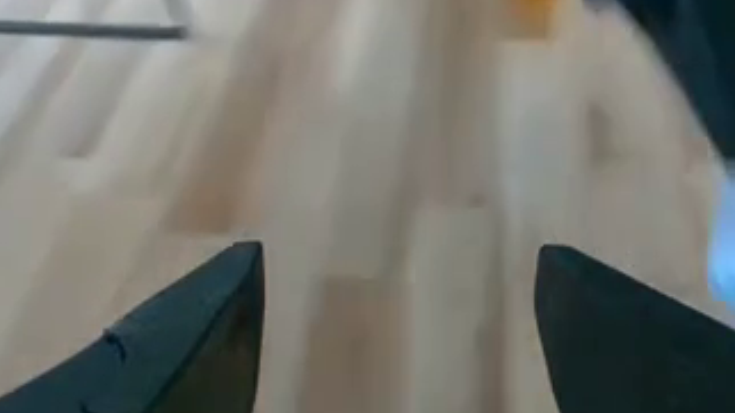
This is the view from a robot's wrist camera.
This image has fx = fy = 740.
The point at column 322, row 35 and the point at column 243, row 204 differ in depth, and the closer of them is the point at column 243, row 204.
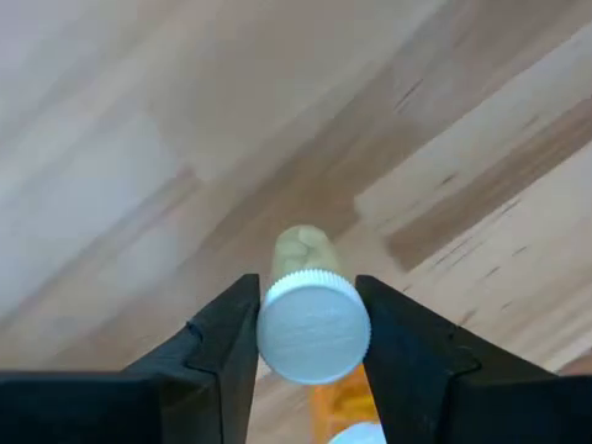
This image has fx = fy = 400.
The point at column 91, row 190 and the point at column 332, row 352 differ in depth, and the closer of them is the point at column 332, row 352.
